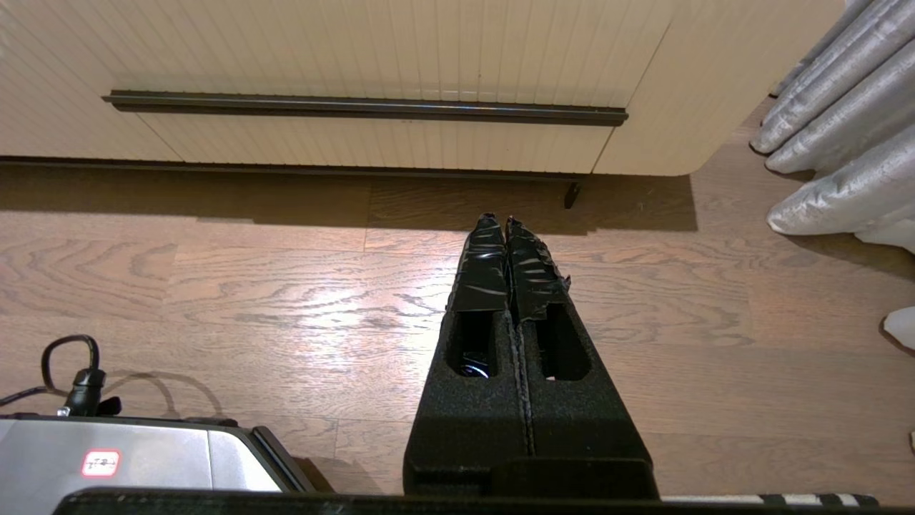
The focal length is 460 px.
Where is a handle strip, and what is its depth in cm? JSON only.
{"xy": [365, 108], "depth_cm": 52.9}
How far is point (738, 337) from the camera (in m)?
0.708
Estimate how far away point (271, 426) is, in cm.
67.0
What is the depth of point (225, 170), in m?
0.751
